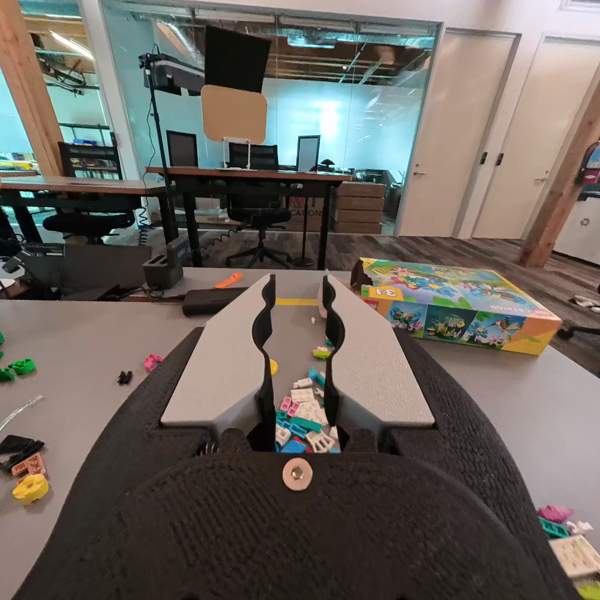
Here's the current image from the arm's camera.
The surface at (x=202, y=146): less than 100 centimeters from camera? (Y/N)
N.
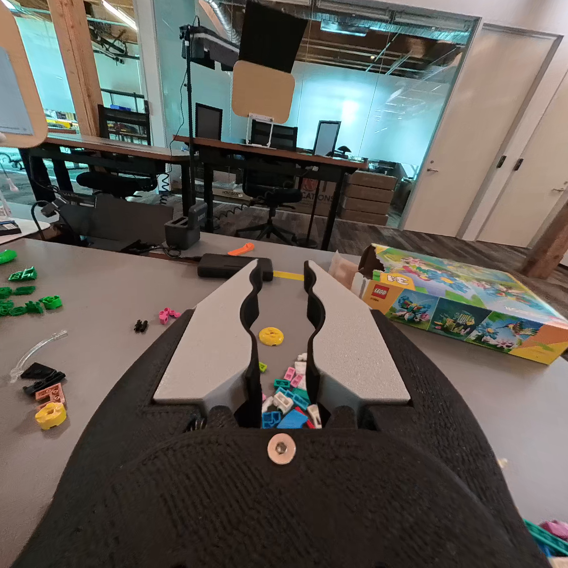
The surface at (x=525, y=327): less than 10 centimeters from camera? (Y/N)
N.
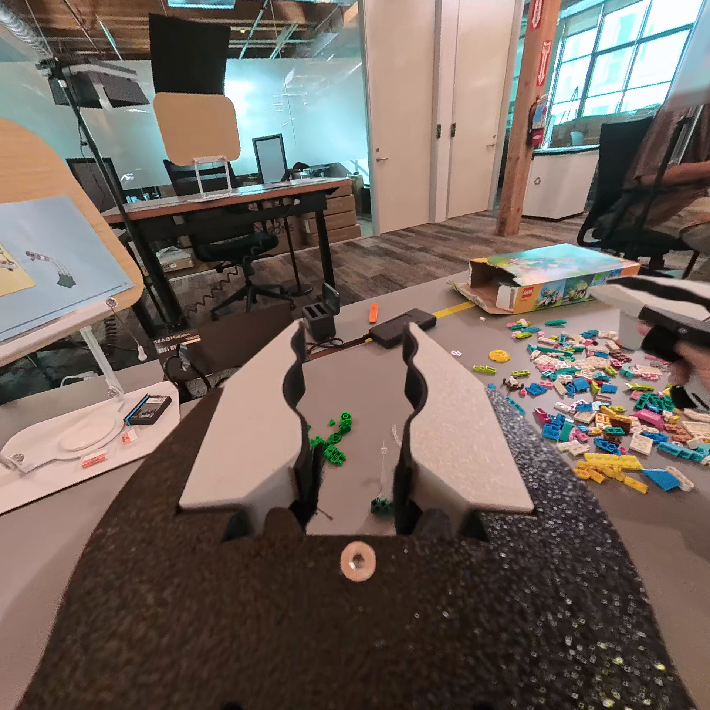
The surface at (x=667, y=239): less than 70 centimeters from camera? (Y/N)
N.
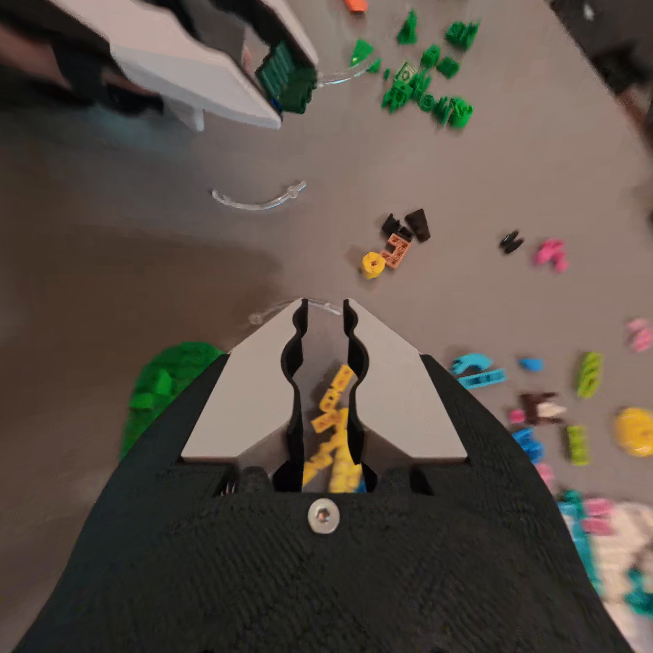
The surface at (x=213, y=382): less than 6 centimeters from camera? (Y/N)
N.
